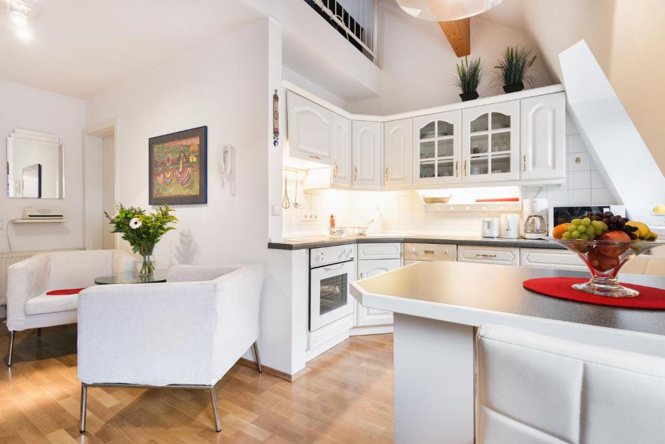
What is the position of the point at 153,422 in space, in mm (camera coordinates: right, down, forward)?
(-956, 1072, 1778)

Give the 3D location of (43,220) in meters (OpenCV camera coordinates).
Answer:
(-3.14, -0.01, 3.62)

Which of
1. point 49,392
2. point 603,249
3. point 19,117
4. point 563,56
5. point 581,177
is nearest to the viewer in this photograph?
point 603,249

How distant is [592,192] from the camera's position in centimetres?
291

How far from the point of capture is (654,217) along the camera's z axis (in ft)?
8.59

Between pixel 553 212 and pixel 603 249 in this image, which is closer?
pixel 603 249

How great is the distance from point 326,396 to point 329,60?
2779mm

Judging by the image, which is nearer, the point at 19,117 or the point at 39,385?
the point at 39,385

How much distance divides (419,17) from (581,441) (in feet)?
5.42

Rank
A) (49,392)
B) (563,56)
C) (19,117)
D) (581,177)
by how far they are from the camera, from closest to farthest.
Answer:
(49,392), (563,56), (581,177), (19,117)

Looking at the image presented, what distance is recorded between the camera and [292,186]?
10.7 feet

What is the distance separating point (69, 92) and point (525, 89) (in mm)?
4935

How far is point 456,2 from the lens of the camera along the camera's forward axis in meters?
1.36

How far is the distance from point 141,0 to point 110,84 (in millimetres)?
1750

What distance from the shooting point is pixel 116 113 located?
361cm

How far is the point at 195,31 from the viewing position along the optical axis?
2.59 metres

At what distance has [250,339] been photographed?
7.18 feet

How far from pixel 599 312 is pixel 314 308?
192 cm

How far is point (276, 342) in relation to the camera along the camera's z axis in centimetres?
238

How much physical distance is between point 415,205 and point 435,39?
1909mm

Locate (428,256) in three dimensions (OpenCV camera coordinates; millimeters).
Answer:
(883, 317, 3068)

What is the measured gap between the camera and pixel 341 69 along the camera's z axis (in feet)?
10.8

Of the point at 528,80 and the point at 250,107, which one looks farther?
the point at 528,80
